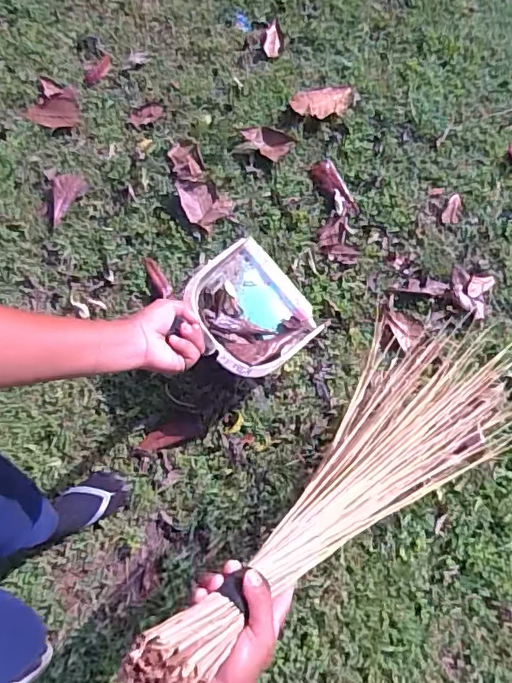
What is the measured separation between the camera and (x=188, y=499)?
1169mm

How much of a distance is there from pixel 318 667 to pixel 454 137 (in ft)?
4.410

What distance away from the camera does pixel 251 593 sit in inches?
18.29

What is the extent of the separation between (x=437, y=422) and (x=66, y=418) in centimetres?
86.7

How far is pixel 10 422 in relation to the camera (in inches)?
47.88

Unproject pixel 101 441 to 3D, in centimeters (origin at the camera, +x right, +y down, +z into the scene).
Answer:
(-35.3, 22.5, 120.8)

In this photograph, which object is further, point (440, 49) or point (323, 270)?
point (440, 49)

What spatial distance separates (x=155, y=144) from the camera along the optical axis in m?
1.401

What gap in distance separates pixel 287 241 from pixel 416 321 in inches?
15.27

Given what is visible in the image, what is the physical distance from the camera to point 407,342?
1289 millimetres

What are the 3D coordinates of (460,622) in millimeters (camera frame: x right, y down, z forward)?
(430, 587, 1128)

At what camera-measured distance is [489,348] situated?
1.313 metres

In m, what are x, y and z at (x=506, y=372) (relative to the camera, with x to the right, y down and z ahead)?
(0.626, 0.074, 1.309)

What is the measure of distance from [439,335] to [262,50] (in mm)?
984

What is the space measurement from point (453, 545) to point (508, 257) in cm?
73.7

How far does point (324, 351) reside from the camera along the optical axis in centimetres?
128.8

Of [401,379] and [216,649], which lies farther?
[401,379]

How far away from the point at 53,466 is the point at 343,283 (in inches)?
32.35

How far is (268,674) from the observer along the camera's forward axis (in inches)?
41.89

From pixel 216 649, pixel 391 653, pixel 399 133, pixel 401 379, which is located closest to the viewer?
pixel 216 649

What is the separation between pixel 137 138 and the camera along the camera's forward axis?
1416 mm

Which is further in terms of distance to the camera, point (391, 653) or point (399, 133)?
point (399, 133)

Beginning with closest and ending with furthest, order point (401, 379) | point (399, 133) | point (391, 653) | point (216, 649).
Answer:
point (216, 649) < point (391, 653) < point (401, 379) < point (399, 133)
